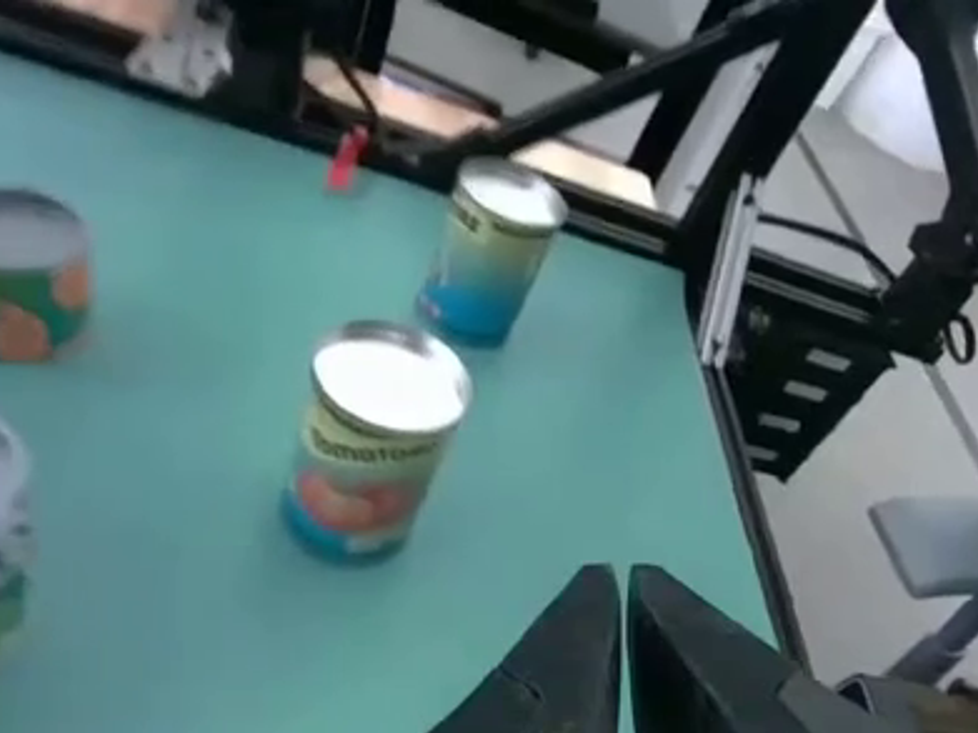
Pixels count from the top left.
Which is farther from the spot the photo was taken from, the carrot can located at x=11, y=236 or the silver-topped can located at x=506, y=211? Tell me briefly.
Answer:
The silver-topped can.
